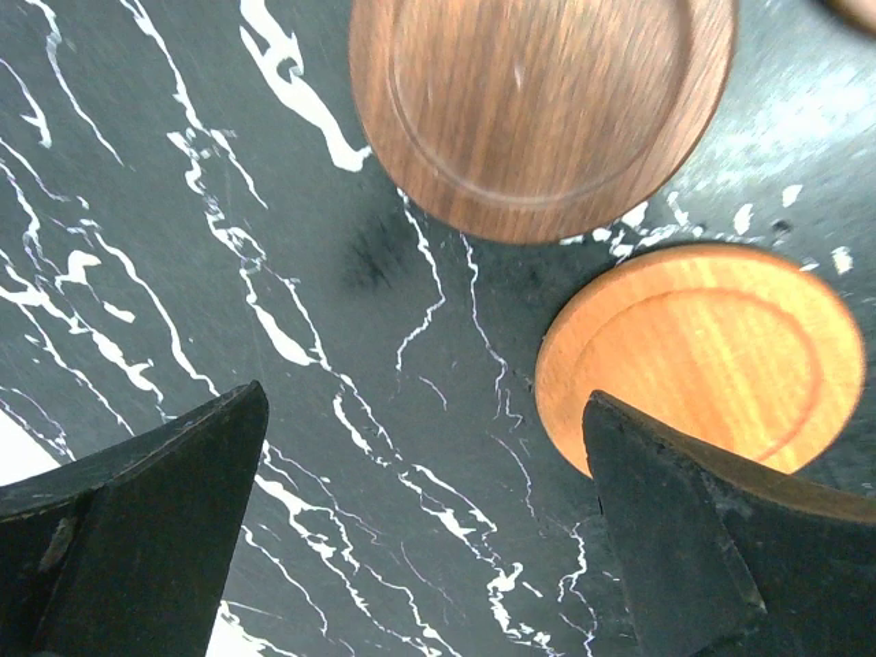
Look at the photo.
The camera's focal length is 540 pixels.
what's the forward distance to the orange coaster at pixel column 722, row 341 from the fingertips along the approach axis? 14 millimetres
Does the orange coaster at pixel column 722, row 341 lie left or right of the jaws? Right
